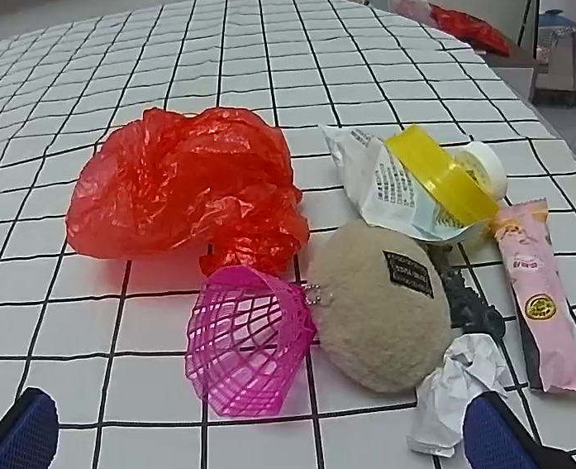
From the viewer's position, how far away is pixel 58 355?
9.03 inches

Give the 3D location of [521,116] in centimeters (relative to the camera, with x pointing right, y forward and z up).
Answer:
(19.7, 38.7, 10.0)

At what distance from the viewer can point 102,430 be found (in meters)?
0.199

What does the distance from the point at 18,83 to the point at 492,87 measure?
503mm

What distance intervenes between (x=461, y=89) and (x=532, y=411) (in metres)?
0.310

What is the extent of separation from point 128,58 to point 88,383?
410 mm

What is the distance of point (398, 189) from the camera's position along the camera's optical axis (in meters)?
0.236

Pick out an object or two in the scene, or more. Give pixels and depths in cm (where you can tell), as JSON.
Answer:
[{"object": "pink mesh cup", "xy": [247, 350]}, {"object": "yellow lid", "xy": [440, 179], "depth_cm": 24.0}, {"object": "red plastic bag", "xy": [188, 191], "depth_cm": 23.5}, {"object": "small dark toy", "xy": [473, 307], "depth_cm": 22.5}, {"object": "pink snack wrapper", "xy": [543, 299], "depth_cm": 21.3}, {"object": "crumpled white paper", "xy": [456, 394], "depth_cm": 17.3}]

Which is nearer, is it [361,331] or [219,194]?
[361,331]

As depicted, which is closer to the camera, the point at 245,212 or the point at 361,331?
the point at 361,331

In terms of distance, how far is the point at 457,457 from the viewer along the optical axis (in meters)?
0.184

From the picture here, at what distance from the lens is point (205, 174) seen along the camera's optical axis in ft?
0.785

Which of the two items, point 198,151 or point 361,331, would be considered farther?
point 198,151

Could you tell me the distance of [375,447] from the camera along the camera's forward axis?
190 millimetres

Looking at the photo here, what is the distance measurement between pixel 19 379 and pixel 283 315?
0.453ft

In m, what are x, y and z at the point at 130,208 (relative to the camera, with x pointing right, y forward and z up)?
(-0.071, 0.221, 0.012)

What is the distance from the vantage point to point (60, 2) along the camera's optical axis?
1292mm

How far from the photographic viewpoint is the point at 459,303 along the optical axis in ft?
0.745
